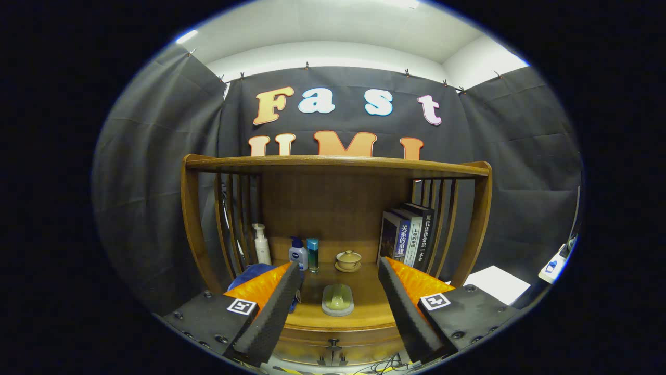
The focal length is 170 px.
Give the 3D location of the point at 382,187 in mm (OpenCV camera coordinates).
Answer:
(148, -28, 550)

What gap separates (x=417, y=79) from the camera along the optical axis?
893 millimetres

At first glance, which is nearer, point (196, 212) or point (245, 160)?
point (245, 160)

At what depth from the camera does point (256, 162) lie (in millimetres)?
199

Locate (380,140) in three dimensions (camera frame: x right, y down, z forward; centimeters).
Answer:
(24.3, -35.5, 91.7)

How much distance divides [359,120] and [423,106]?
0.50 metres

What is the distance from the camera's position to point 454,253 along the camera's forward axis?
832 mm

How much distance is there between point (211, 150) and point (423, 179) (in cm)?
116.2

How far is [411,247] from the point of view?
0.39 m

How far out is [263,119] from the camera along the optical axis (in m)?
0.87

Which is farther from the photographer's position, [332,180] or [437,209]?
[332,180]

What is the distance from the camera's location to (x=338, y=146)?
0.89 m

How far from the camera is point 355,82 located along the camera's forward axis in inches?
34.71

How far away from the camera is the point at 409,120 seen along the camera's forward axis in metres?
0.92

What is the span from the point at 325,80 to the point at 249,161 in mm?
1045

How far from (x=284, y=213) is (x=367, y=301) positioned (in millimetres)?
399

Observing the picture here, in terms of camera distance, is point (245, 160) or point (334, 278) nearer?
point (245, 160)

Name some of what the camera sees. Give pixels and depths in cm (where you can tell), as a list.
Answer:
- white pump bottle (261, 244): 46.4 cm
- small dark knob (333, 343)
- blue cloth (250, 273): 35.0 cm
- lidded tea bowl (348, 260): 47.9 cm
- blue bottle (297, 254): 48.3 cm
- clear dish (337, 300)
